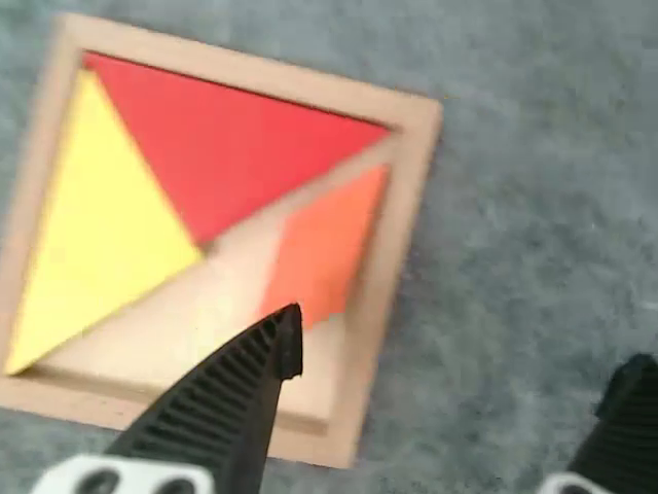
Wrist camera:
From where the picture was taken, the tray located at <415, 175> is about 14.6 cm away.
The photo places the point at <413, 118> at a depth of 14.5 cm.
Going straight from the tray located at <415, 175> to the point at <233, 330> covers 7.8 cm.
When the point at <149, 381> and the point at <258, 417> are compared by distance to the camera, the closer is the point at <258, 417>.
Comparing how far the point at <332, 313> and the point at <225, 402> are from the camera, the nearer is the point at <225, 402>.
